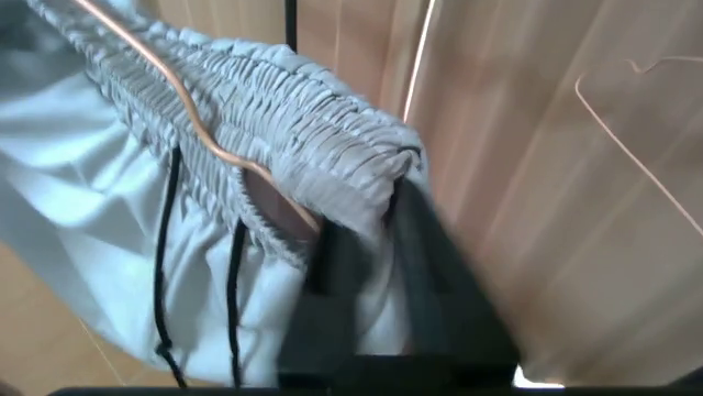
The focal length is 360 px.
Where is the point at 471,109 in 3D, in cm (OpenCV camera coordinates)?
(24.0, -17.7, 70.3)

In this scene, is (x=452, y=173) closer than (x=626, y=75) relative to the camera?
No

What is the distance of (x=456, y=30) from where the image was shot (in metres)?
0.632

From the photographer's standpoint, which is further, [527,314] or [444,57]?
[527,314]

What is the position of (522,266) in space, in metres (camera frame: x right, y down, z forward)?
(0.424, 0.166, 0.877)

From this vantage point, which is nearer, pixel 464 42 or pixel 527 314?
pixel 464 42

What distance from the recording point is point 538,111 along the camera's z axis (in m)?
0.639

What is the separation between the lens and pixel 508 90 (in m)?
0.645

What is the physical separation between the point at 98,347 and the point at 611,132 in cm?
136.8

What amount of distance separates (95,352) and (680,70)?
4.774 ft

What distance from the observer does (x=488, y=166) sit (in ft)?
2.480

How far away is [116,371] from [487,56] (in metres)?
1.211

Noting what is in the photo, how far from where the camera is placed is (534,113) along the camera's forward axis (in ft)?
2.116

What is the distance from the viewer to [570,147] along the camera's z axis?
0.650 m

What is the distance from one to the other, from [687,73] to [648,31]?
0.270ft

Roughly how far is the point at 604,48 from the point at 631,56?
3.7 centimetres

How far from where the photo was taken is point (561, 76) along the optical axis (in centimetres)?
58.8

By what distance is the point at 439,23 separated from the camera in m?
0.637

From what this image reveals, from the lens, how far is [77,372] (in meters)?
0.980

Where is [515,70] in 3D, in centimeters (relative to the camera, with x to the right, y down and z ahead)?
(28.8, -22.3, 61.8)

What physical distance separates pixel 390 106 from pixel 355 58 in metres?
0.128
